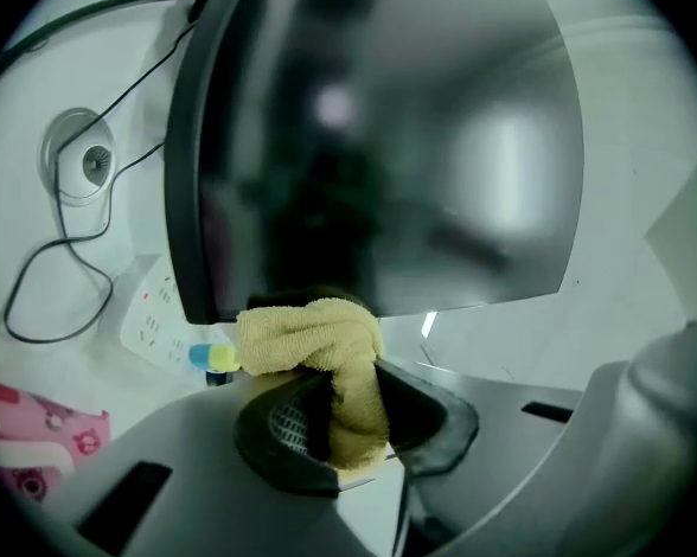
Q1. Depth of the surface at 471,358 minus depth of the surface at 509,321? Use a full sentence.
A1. With the surface at 509,321 set to zero depth, the surface at 471,358 sits at 0.58 metres.

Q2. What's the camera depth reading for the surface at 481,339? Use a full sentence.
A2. The surface at 481,339 lies at roughly 2.43 metres from the camera.

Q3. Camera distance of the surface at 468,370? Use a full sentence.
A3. Seen from the camera, the surface at 468,370 lies at a depth of 2.60 metres.

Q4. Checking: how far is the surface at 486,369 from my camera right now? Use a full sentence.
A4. As far as I can tell, the surface at 486,369 is 2.27 metres from the camera.

